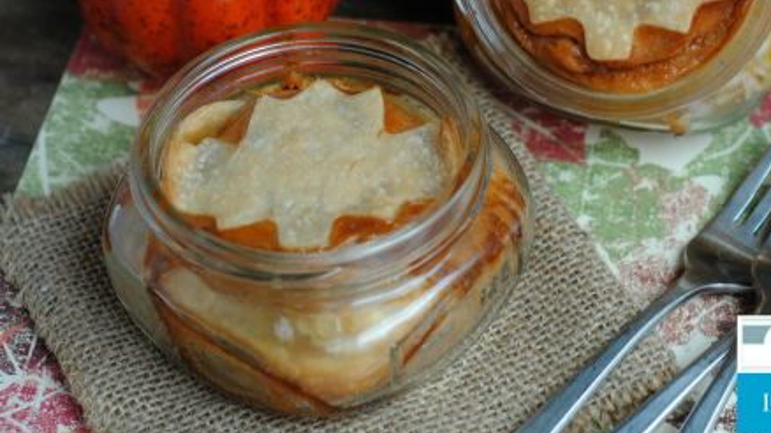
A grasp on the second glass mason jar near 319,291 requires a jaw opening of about 9.6 centimeters.
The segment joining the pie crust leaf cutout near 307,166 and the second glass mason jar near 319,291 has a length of 3.5 centimeters.
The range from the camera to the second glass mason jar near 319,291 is 33.5 centimeters.
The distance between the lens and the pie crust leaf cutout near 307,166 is 35.7 centimeters.
